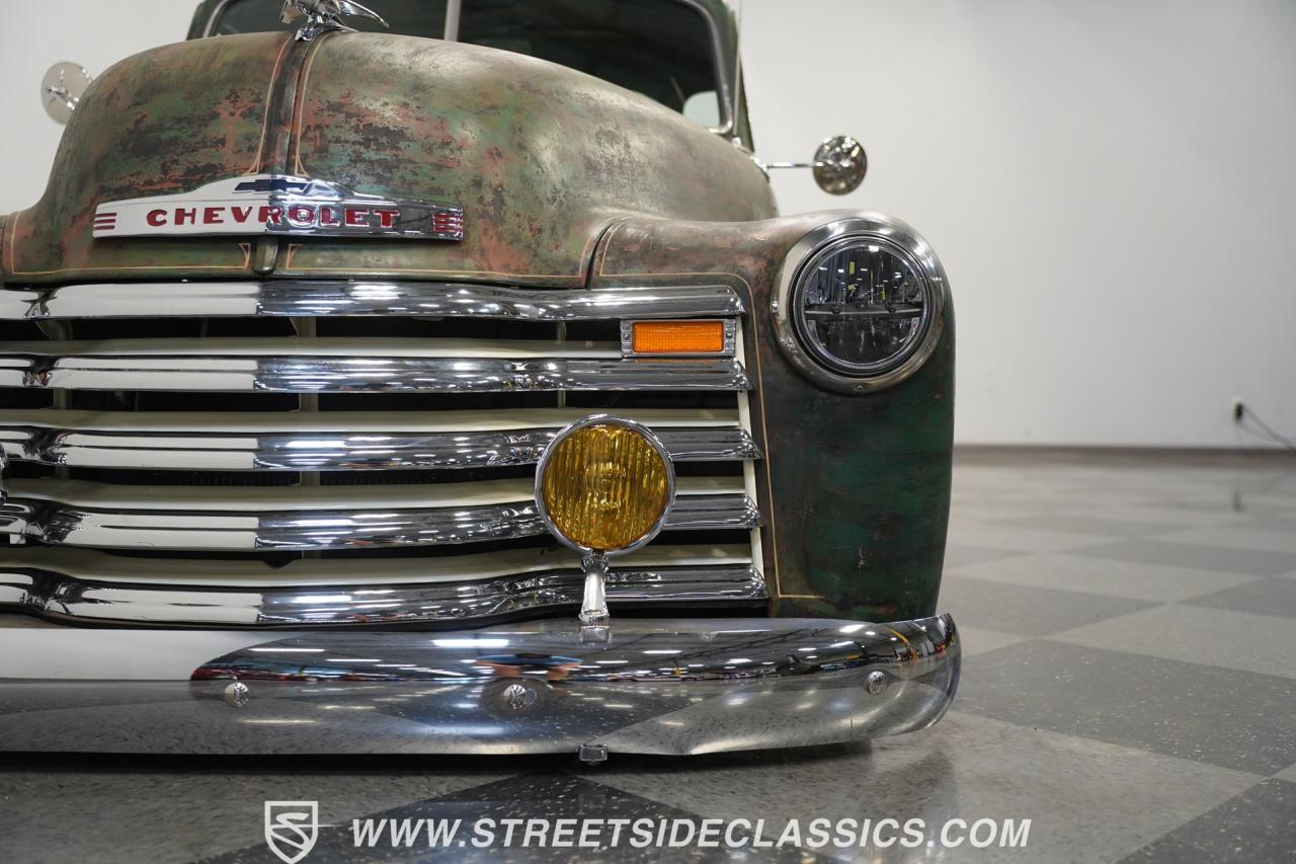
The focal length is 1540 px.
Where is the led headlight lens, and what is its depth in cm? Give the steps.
Position in the image: (861, 306)
Endpoints: (811, 356), (910, 257)
Apparent span = √((910 - 811)² + (356 - 257)²) = 140 px
True span ≈ 17.0 cm
Depth = focal length · true span / apparent span = 1540 · 17.0 / 140 = 187.0 cm
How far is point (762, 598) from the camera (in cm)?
190.6
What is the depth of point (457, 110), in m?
2.000
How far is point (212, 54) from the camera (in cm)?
200.6
